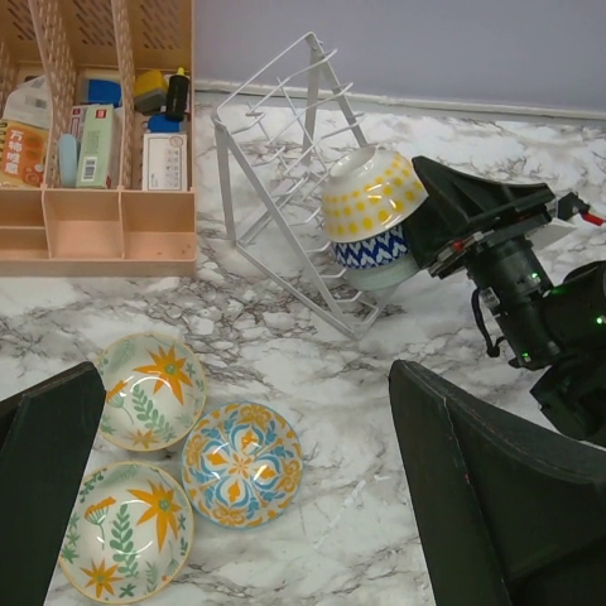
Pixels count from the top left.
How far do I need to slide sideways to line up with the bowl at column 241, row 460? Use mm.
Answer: left: 22 millimeters
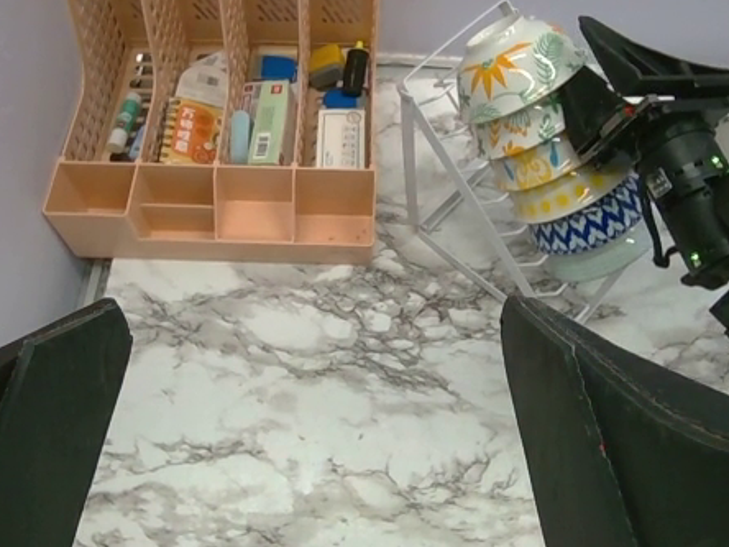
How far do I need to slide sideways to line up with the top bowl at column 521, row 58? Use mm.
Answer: right: 152 millimeters
